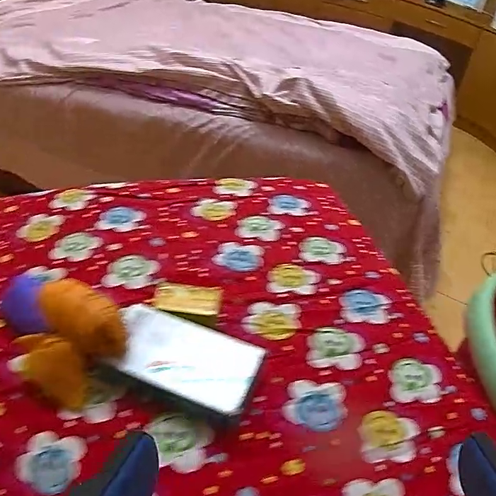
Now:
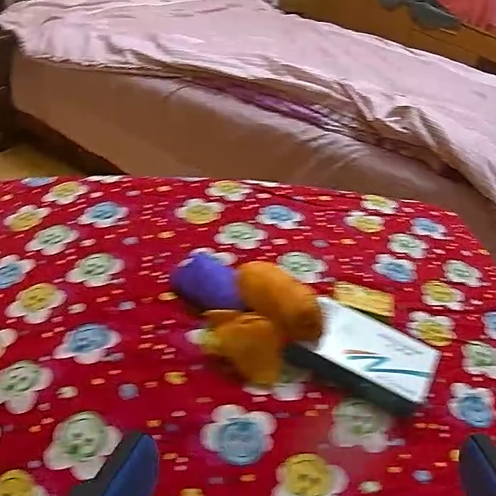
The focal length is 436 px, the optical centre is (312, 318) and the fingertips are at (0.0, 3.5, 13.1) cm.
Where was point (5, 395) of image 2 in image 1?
out of view
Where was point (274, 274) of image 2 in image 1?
[72, 291]
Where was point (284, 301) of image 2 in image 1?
[77, 319]
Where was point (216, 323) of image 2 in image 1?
[28, 349]
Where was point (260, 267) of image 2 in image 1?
[55, 285]
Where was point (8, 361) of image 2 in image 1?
out of view
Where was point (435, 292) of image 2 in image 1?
[284, 277]
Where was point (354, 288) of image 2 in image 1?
[177, 288]
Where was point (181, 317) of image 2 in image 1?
[6, 345]
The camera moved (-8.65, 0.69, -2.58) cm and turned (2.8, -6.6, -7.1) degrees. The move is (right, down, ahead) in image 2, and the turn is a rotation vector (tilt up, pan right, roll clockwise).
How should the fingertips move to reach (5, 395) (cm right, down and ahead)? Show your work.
Same point in image 1: out of view, so can't triangulate
Estimated depth ≈ 20.4 cm
Right of the camera ≈ -17.8 cm
Down from the camera ≈ 4.5 cm
Offset = (right, down, depth) - fingertips = (-17.8, 4.5, 20.4) - (0.0, 3.5, 13.1) = (-17.8, 1.0, 7.3) cm
Would the fingertips close on that exact spot? no
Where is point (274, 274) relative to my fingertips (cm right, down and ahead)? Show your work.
Same point in image 1: (72, 291)
Lens distortion: too large to triangulate
Estimated depth ≈ 25.9 cm
Right of the camera = (x - centre x) × depth / focal length = (274 - 312) × 25.9 / 436 = -2.3 cm
Down from the camera = (y - centre y) × depth / focal length = (274 - 318) × 25.9 / 436 = -2.6 cm
Offset = (right, down, depth) - fingertips = (-2.3, -2.6, 25.9) - (0.0, 3.5, 13.1) = (-2.3, -6.1, 12.8) cm
Would the fingertips close on that exact spot? no
